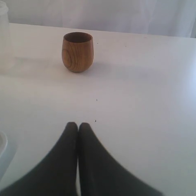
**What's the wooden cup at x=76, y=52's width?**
Approximately 7.7 cm

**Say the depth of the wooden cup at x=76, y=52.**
Approximately 47.3 cm

